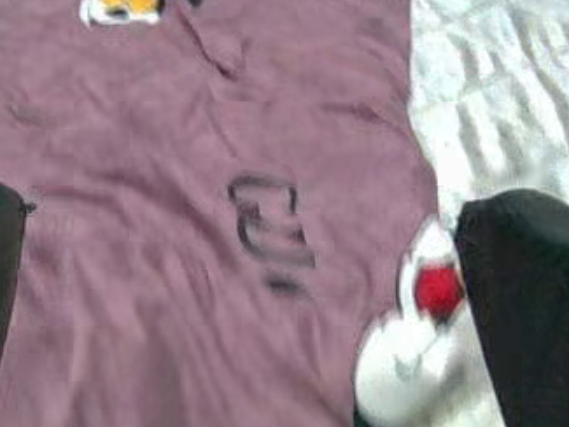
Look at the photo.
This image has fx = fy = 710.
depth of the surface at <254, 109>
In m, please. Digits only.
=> 0.528
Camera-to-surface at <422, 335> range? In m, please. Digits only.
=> 0.356
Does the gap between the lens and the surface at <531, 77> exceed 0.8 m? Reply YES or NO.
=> NO.
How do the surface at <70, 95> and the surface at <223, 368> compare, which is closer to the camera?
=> surface at <223, 368>
